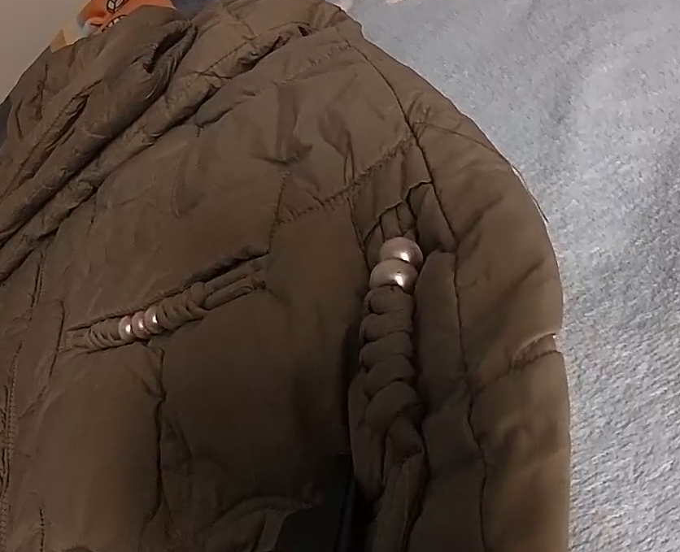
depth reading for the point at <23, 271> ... 13 in
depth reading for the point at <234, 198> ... 7 in
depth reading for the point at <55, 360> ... 9 in
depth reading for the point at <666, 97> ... 6 in
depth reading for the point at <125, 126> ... 12 in
